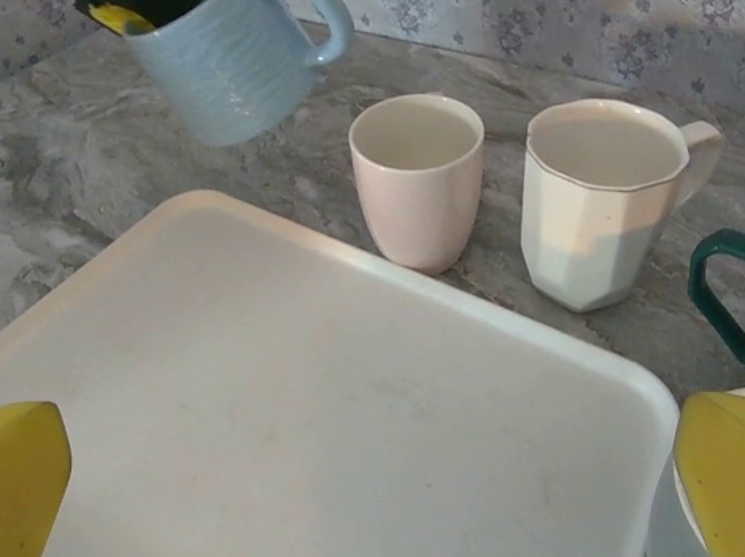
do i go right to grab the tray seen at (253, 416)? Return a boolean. false
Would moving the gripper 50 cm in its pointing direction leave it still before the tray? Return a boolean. false
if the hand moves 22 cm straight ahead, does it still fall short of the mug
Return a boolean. true
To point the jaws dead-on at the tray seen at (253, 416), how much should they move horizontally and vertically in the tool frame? Shift 6.4 cm to the left and 19.0 cm down.
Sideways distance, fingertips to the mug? Approximately 7.3 cm to the left.
